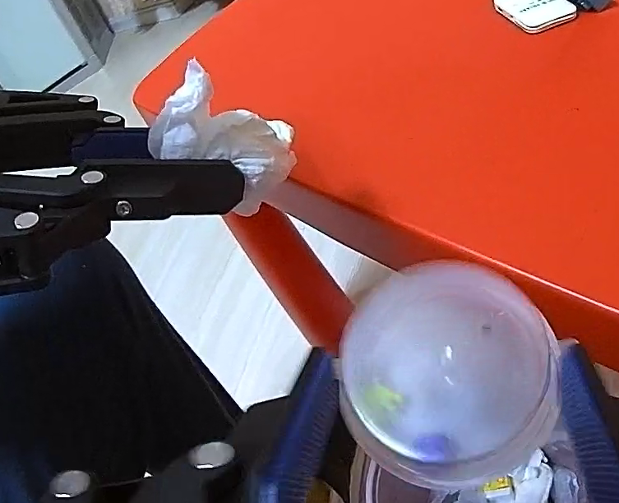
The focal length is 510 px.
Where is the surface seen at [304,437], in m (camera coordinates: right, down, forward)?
(-0.002, 0.036, 0.094)

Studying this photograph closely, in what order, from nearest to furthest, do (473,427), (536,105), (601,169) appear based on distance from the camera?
(473,427) < (601,169) < (536,105)

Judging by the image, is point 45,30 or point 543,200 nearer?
point 543,200

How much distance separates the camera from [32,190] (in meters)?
0.126

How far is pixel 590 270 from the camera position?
16.7 cm

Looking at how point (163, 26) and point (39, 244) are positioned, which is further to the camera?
point (163, 26)

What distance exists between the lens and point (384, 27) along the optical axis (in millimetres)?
321

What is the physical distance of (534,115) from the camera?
0.731 feet

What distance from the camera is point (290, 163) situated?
0.165m

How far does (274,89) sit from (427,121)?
0.390 ft

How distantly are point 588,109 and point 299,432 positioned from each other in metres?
0.209

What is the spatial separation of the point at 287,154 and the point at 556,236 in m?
0.108

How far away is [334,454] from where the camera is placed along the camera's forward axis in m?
0.608

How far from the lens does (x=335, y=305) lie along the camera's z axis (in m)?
0.670

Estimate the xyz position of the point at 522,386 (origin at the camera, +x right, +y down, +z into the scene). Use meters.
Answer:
(0.045, 0.030, 0.101)

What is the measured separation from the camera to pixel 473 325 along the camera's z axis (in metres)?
0.108

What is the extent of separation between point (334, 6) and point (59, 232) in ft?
1.046

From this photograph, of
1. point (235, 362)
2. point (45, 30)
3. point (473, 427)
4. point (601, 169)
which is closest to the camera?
point (473, 427)

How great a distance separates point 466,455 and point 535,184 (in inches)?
5.48

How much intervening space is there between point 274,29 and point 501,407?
14.10 inches

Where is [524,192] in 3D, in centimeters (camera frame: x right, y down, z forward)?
(9.0, -2.5, 19.9)

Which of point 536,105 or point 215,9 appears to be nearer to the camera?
point 536,105

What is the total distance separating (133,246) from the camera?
1.102 m
